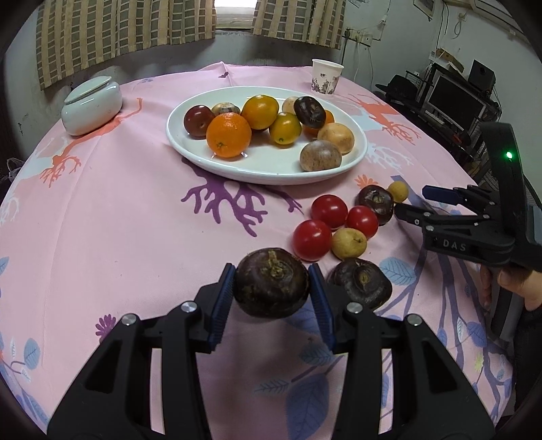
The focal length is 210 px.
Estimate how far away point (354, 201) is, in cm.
20.2
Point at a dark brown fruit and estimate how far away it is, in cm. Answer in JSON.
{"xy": [271, 283], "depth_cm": 9.9}
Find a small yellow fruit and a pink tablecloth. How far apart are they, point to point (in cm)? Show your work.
Small yellow fruit: pixel (349, 242), depth ~ 14.3 cm
Pink tablecloth: pixel (136, 237), depth ~ 14.6 cm
Gap across the image ~ 16.9 cm
Depth gap = 14.6 - 14.3 = 0.3 cm
Total distance = sqrt(gap across the image**2 + depth gap**2) = sqrt(16.9**2 + 0.3**2) = 16.9 cm
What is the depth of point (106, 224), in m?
0.146
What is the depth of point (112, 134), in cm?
23.2
